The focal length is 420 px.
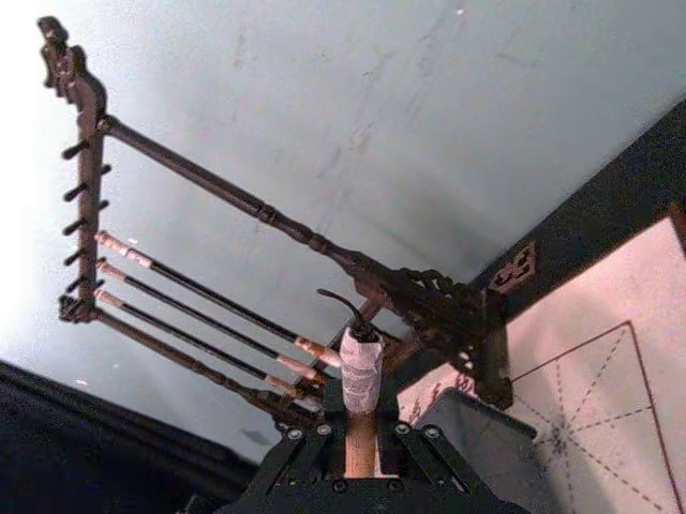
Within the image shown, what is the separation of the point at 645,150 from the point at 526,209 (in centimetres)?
9.8

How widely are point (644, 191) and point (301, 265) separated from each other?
0.331 metres

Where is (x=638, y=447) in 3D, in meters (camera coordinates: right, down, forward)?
(0.133, 0.085, 0.187)

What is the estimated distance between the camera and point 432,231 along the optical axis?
40.5 centimetres

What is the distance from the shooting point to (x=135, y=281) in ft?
1.229

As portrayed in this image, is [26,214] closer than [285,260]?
No

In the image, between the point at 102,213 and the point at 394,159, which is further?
the point at 102,213

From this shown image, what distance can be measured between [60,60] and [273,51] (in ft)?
0.473

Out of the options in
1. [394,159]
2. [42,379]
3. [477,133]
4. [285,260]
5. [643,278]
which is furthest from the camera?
[42,379]

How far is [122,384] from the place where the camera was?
901 millimetres

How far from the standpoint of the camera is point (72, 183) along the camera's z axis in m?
0.504

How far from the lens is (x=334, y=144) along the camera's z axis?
368mm

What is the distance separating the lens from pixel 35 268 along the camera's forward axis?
0.660 metres

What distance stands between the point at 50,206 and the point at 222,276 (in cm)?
24.2

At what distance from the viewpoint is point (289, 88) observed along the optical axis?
343mm

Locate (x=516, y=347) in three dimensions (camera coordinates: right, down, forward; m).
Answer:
(0.127, 0.065, 0.304)

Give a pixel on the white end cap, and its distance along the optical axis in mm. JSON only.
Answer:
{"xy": [361, 369], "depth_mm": 143}

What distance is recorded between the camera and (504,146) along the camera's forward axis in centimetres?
32.9
